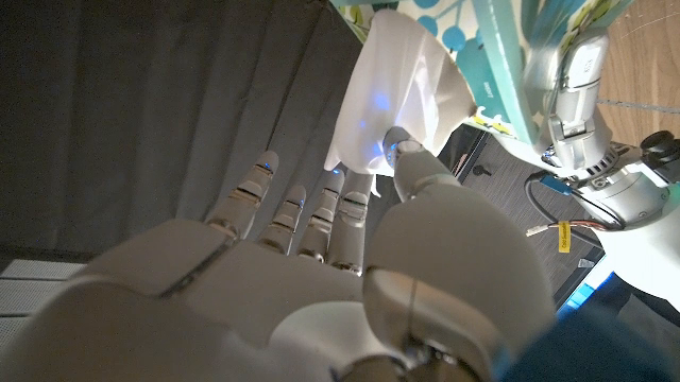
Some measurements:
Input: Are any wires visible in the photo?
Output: Yes, there are wires by the robotic part on the right.
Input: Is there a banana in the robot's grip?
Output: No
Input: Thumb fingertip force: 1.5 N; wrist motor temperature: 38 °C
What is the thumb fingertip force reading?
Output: 1.5 N
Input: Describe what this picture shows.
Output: A robot hand with pale, jointed fingers pinches a white tissue beside a box with a colorful pattern, with another robotic hand near the box and a dark pleated surface on the left.
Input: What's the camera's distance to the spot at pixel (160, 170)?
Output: About 572 millimeters
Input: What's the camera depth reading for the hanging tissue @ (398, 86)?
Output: About 115 millimeters
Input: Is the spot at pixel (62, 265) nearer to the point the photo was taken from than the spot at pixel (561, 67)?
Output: No
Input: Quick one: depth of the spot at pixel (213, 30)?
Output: About 503 millimeters
